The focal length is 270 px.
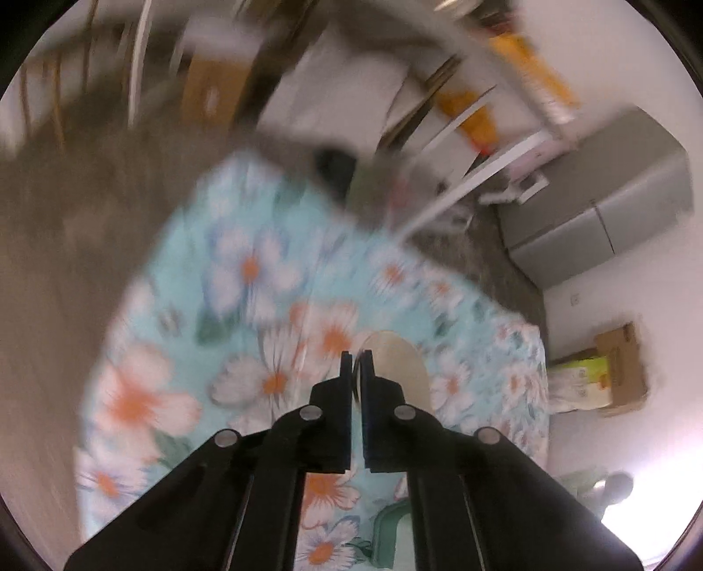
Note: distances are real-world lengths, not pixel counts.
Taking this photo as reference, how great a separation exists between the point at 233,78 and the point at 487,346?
3.082ft

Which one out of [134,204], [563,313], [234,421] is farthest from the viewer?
[563,313]

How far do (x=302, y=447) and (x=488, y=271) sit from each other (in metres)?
1.534

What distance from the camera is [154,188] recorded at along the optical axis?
0.593 meters

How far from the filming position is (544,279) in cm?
165.9

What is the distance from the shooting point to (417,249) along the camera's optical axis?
108.4 centimetres

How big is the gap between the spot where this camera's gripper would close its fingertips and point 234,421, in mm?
76

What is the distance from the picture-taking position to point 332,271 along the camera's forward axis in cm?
20.8

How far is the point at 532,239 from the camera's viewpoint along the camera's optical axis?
4.616 feet

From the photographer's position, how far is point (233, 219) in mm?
178

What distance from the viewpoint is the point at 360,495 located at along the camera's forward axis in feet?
0.504

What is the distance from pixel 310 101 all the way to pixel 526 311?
5.605ft

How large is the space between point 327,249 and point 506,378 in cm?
26.7

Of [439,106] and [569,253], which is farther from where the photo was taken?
[569,253]

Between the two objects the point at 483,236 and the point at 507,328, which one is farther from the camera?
the point at 483,236

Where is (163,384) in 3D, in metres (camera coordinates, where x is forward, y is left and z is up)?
(0.118, 0.105, -0.049)

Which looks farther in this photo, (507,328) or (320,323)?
(507,328)

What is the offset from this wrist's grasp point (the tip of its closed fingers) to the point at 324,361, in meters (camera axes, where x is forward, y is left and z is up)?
(0.048, 0.018, -0.009)

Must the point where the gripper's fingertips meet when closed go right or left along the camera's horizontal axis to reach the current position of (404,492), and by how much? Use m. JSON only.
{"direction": "right", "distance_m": 0.042}

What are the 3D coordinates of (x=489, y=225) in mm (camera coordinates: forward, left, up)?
(1619, -931, 480)

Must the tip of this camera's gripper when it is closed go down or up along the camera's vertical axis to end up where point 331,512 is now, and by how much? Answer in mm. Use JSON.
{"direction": "down", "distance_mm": 110}

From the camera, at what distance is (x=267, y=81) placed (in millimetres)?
704

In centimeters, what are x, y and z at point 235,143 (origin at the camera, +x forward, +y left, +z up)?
(78.5, 41.3, 54.0)

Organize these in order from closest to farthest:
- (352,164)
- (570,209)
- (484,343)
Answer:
(484,343)
(352,164)
(570,209)

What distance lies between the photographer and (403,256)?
263 millimetres

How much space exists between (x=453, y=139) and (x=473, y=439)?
4.796ft

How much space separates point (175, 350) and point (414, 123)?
53.88 inches
